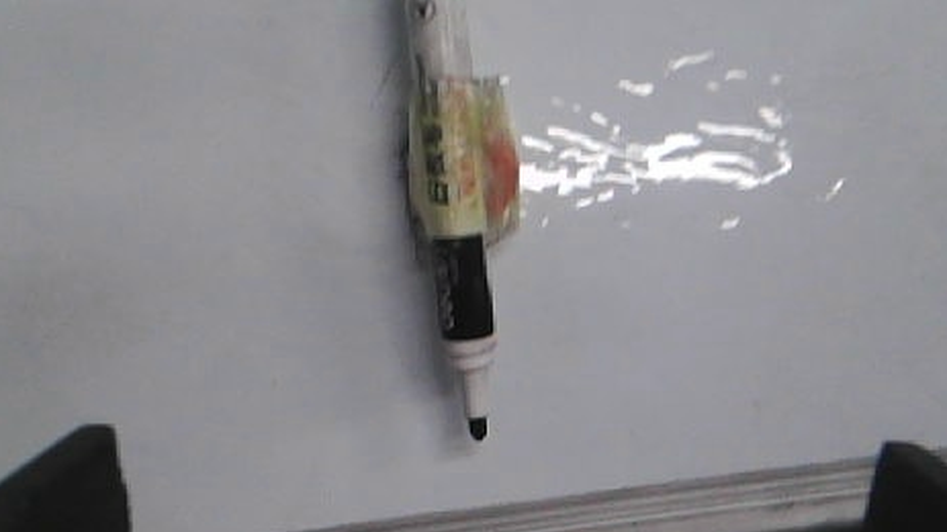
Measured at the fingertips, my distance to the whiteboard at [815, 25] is 0.21 meters.
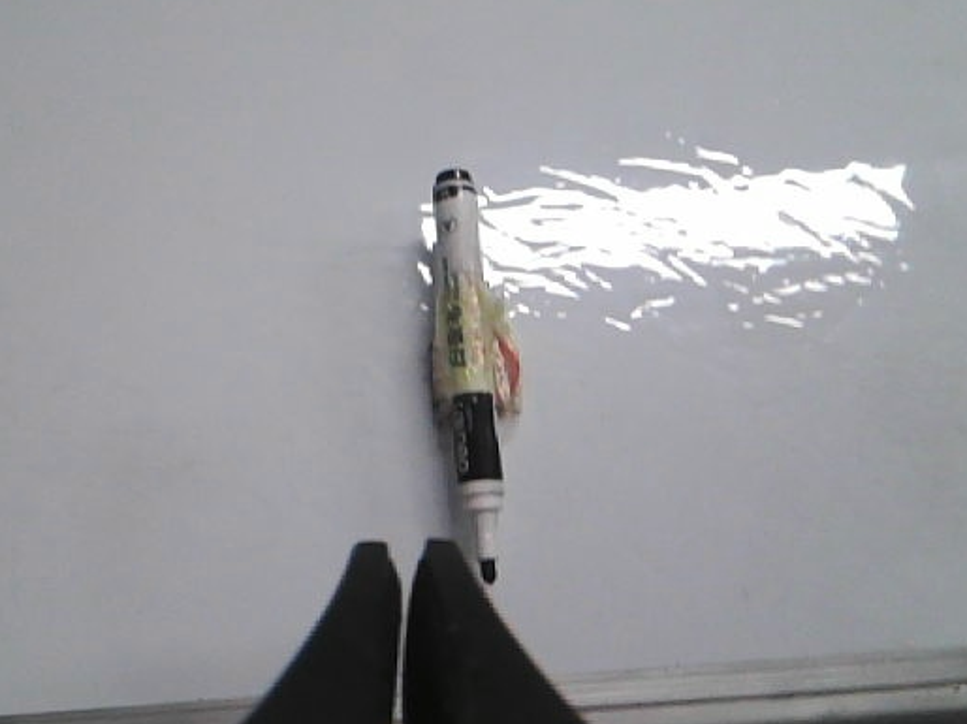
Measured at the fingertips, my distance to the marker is 0.18 meters.
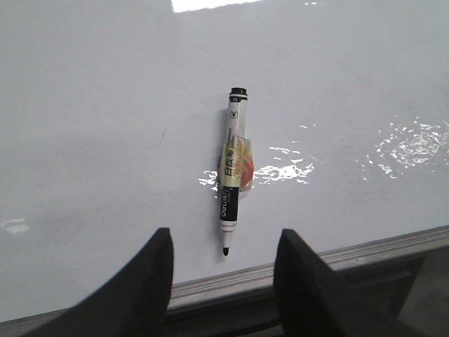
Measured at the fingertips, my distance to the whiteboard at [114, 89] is 0.22 meters.
